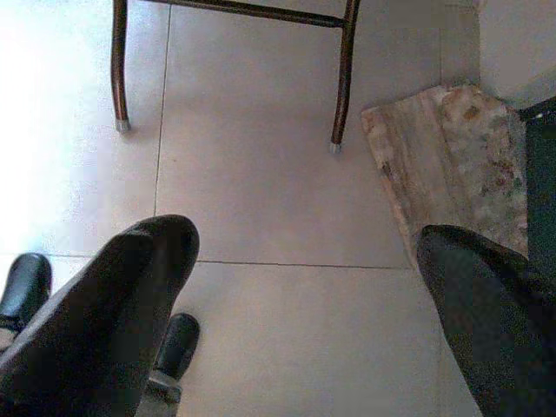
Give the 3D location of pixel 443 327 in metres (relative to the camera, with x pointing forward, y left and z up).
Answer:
(0.091, -0.044, -0.033)

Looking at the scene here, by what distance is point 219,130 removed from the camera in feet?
2.11

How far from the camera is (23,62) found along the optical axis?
623mm

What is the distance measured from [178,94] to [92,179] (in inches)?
8.48

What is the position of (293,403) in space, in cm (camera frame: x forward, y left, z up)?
(61.5, -2.7, -35.8)

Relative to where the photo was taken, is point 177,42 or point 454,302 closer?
point 454,302

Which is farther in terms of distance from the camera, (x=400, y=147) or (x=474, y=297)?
(x=400, y=147)

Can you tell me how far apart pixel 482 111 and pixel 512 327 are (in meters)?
0.74

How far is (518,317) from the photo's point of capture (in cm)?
6.2

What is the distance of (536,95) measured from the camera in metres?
0.63

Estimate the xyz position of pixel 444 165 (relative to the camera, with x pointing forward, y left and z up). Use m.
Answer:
(0.679, -0.324, 0.071)

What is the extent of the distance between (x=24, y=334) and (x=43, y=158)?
67.0cm

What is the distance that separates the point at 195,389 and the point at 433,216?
53.7cm

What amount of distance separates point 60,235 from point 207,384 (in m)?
0.36

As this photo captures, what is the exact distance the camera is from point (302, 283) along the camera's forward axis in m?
0.64

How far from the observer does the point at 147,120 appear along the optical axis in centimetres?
63.2

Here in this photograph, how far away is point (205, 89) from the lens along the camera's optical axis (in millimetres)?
648

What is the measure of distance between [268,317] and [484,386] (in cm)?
58.2

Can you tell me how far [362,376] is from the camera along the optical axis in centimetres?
63.7

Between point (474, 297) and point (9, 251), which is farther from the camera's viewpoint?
point (9, 251)

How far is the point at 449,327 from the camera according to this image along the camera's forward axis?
3.41 inches
